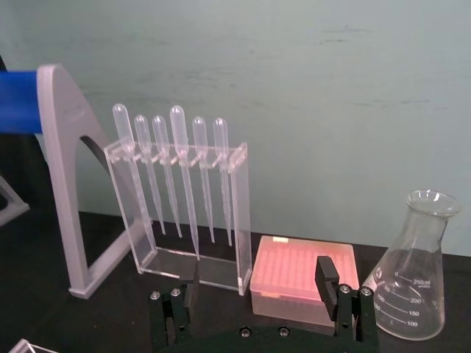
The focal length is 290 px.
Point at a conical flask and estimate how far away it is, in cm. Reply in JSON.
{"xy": [412, 279], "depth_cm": 28.1}
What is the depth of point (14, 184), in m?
0.821
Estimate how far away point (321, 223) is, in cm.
79.3
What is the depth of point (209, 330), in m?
0.324
